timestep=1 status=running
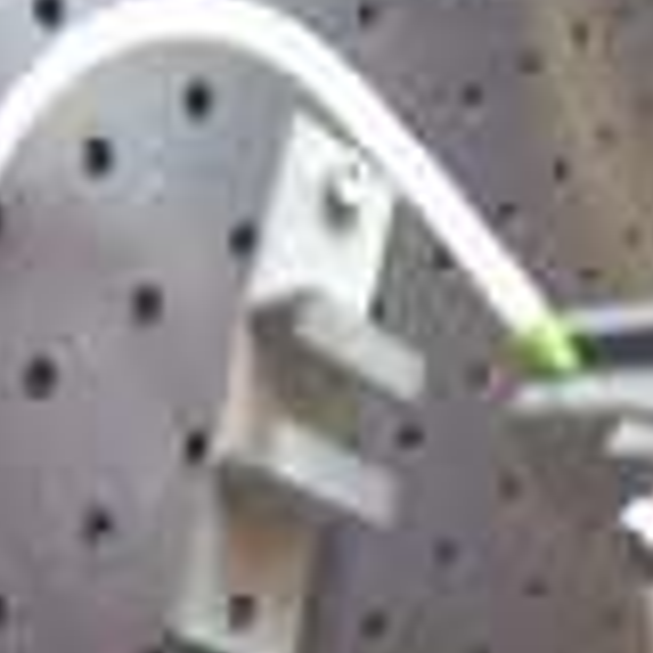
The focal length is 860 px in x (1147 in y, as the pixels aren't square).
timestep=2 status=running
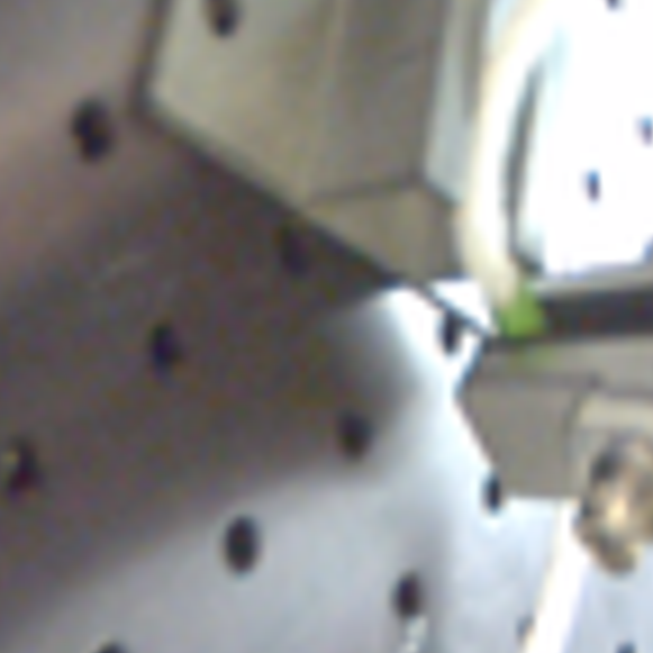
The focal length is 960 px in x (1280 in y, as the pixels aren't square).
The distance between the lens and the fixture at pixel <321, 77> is 14.0 cm.
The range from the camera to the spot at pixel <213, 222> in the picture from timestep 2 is 13.2 cm.
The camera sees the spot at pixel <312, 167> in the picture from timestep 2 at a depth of 13.7 cm.
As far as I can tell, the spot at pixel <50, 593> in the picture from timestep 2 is 11.6 cm from the camera.
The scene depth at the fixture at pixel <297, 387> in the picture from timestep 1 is 18.0 cm.
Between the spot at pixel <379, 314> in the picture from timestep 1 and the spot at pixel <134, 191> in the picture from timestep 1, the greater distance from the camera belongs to the spot at pixel <379, 314> in the picture from timestep 1.
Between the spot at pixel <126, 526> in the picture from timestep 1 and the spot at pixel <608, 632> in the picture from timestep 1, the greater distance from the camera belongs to the spot at pixel <608, 632> in the picture from timestep 1.
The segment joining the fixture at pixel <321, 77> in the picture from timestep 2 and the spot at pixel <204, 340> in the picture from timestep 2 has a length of 3.4 cm.
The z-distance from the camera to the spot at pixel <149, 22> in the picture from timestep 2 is 12.6 cm.
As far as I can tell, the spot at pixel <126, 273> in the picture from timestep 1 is 16.4 cm from the camera.
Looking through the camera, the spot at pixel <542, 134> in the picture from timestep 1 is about 22.8 cm away.
